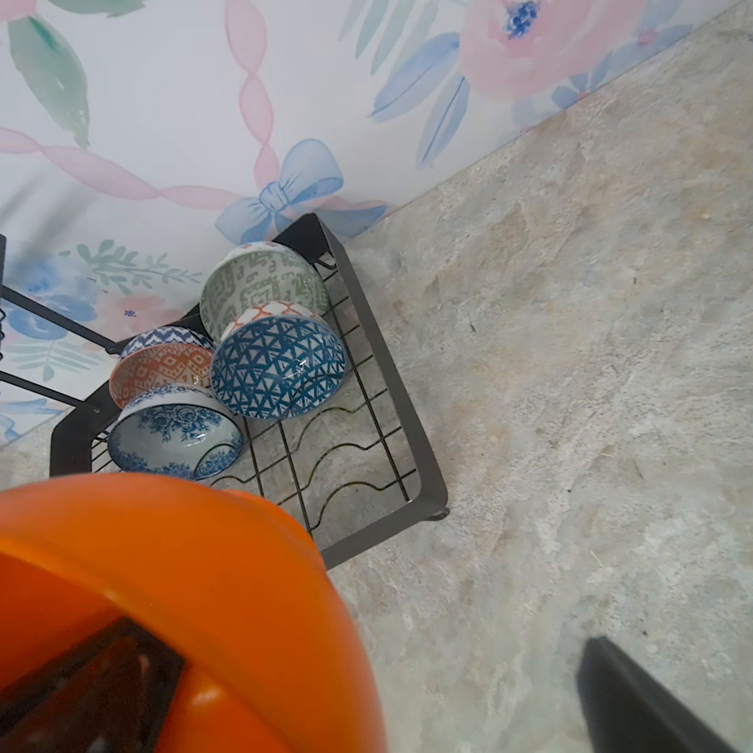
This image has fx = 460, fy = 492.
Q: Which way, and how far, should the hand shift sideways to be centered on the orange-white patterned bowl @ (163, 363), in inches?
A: Close to 7.1 inches to the left.
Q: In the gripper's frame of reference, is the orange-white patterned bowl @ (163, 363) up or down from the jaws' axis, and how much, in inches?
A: You'd move 3.1 inches down.
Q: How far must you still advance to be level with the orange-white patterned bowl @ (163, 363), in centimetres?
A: About 34.6 centimetres.
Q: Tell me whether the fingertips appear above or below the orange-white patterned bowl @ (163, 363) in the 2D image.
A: The fingertips appear below the orange-white patterned bowl @ (163, 363) in the 2D image.
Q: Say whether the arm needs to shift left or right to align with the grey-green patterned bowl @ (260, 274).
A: Should be left.
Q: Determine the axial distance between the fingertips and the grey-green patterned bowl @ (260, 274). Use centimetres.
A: 33.6 centimetres ahead.
